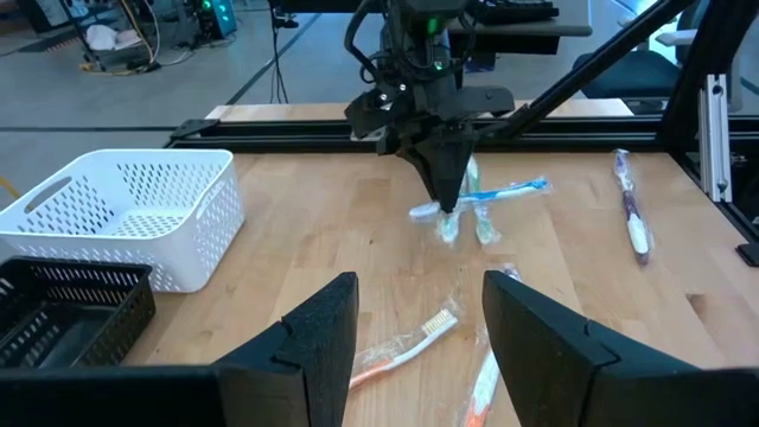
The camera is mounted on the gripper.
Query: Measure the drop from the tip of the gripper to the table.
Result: approximately 20.6 cm
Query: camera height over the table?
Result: approximately 29.1 cm
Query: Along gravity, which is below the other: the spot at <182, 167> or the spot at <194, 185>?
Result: the spot at <194, 185>
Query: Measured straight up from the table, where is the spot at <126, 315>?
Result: approximately 4.1 cm
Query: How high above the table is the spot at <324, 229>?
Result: approximately 0.0 cm
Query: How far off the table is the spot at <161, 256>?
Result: approximately 6.2 cm
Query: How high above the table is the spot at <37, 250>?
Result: approximately 6.5 cm
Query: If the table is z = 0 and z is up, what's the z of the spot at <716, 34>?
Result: approximately 14.8 cm
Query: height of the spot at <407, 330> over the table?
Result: approximately 0.0 cm
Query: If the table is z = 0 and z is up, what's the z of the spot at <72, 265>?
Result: approximately 5.1 cm
